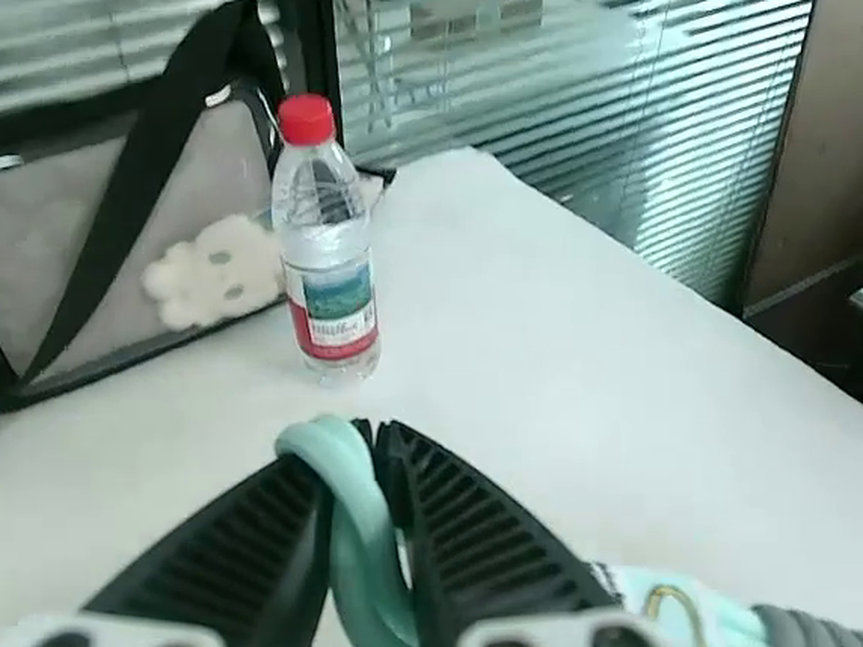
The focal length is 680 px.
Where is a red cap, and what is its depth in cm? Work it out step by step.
Position in the image: (307, 118)
Edges: (278, 119), (334, 119)
Span in the image = 334 - 278 = 56 px
Real span: about 3.2 cm
Distance = focal length * real span / span in the image = 680 * 3.2 / 56 = 38.9 cm
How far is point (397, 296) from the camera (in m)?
0.614
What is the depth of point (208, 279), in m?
0.525
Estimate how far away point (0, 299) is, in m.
0.504
